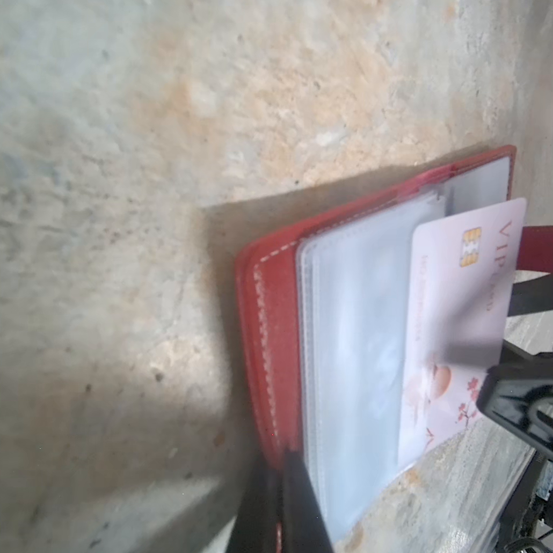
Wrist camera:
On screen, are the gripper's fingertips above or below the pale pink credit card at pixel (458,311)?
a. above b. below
b
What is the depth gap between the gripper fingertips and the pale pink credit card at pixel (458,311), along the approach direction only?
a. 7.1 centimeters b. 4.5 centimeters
b
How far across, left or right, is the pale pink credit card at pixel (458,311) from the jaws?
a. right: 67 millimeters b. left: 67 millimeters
a
